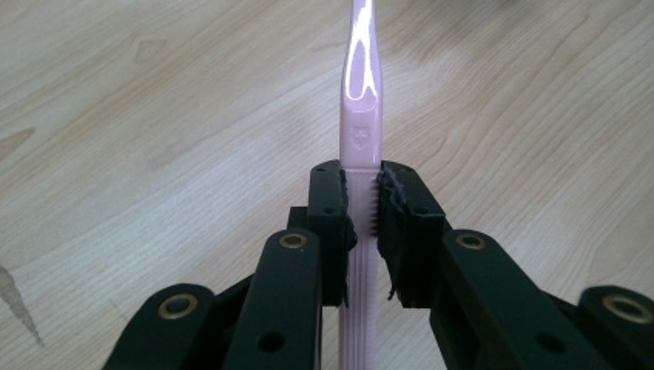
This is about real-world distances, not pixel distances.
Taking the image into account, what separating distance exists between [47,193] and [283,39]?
0.154 meters

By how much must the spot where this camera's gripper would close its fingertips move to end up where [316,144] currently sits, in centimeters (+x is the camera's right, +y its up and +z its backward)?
(-1.6, 2.6, -8.6)

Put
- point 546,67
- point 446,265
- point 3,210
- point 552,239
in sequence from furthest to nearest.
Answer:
1. point 546,67
2. point 552,239
3. point 3,210
4. point 446,265

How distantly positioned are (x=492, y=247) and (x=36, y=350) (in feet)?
0.674

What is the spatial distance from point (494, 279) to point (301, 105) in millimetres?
160

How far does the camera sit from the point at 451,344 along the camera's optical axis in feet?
0.227

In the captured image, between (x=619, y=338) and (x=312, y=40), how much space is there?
7.92 inches

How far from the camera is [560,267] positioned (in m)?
0.209

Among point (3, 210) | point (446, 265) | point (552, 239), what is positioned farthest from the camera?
point (552, 239)

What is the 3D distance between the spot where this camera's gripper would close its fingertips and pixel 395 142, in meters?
0.103

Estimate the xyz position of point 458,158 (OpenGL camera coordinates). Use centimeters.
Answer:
(8.3, 1.7, -21.1)

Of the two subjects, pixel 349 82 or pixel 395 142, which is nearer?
pixel 349 82

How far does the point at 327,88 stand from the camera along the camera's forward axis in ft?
0.672

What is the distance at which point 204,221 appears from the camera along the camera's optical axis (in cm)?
18.1

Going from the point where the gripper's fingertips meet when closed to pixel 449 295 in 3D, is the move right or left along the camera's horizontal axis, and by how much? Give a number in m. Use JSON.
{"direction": "right", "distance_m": 0.017}

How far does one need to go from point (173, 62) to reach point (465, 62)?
0.184 m

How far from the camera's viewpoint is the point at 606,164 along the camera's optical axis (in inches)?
8.95

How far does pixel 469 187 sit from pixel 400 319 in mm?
91

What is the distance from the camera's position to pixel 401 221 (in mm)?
79

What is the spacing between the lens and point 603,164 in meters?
0.227

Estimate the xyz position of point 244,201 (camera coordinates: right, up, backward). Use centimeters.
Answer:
(-4.6, -0.9, -18.6)

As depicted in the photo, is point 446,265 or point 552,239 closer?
point 446,265

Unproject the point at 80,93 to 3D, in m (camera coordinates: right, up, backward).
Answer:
(-0.135, 0.050, -0.182)

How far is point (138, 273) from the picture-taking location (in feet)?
0.562

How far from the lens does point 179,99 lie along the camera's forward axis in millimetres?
189

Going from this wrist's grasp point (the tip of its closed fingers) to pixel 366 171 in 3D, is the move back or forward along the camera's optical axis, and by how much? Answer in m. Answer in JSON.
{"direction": "back", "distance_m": 0.018}

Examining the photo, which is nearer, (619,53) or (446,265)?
(446,265)
